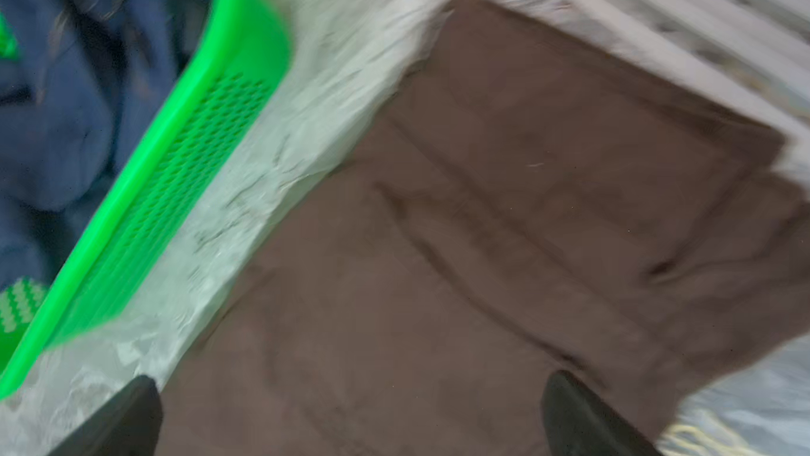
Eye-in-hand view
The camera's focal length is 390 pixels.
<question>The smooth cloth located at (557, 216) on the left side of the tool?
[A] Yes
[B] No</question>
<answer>B</answer>
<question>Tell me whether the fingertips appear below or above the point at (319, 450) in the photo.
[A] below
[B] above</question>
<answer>B</answer>
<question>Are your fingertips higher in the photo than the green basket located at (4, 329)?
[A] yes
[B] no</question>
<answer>B</answer>
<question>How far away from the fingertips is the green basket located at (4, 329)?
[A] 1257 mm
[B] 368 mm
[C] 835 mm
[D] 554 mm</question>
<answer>B</answer>
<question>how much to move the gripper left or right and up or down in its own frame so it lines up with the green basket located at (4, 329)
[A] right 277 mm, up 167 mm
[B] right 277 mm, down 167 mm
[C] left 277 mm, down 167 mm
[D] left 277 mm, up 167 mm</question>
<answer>C</answer>
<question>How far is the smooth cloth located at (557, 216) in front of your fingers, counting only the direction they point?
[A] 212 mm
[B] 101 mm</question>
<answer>B</answer>
